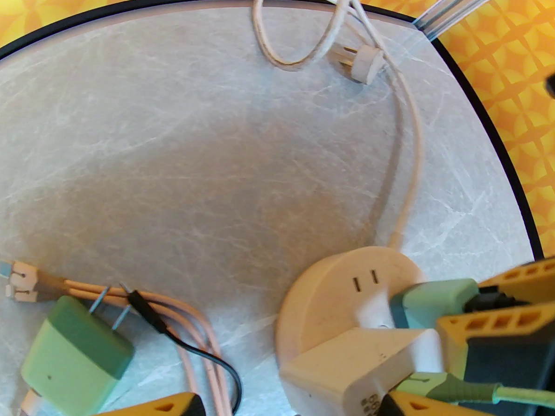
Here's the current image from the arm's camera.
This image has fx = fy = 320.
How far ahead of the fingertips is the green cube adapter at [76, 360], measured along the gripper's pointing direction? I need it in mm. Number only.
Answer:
10
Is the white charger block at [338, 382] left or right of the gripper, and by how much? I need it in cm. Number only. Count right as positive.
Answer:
2.3
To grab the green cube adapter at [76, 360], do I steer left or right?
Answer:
left
